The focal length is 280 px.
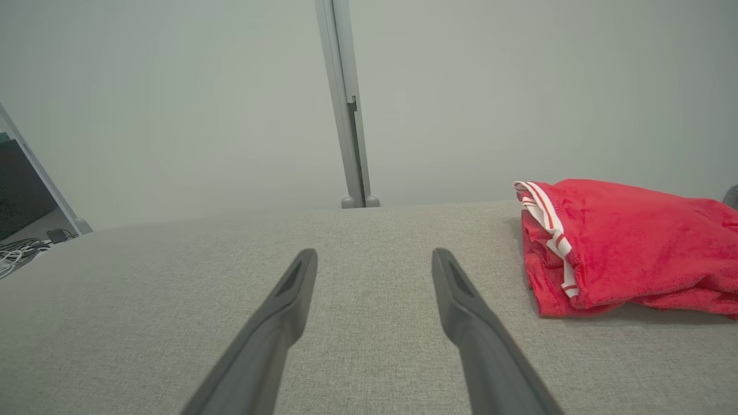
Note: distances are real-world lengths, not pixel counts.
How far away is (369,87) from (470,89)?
9.15 inches

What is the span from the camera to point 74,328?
30.4 cm

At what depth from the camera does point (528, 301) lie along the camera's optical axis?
268mm

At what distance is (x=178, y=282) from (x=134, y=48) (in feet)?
2.30

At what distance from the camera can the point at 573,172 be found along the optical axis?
0.71 m

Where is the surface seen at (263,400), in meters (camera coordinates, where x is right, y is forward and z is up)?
(-0.022, 0.061, -0.037)

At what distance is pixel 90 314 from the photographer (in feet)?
1.05

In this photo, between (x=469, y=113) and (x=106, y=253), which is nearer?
(x=106, y=253)

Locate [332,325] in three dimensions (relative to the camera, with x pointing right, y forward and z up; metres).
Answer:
(-0.032, 0.267, -0.091)

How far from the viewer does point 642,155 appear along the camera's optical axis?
669 millimetres

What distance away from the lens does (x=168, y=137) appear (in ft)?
2.58

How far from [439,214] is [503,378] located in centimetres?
38.2

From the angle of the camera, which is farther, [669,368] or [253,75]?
[253,75]

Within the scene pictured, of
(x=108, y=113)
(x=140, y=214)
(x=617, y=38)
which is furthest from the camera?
(x=140, y=214)

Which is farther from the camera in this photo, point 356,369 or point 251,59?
point 251,59

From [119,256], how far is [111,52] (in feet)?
1.99

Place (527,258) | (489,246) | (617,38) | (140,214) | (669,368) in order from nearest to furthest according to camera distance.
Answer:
(669,368) → (527,258) → (489,246) → (617,38) → (140,214)

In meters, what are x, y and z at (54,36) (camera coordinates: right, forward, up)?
(-0.804, 0.676, 0.498)

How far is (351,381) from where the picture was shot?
22.2 centimetres

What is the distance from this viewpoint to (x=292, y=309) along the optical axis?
0.08 m

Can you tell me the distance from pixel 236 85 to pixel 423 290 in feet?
2.30

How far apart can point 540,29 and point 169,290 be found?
2.647 ft

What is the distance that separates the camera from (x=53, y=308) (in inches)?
13.54
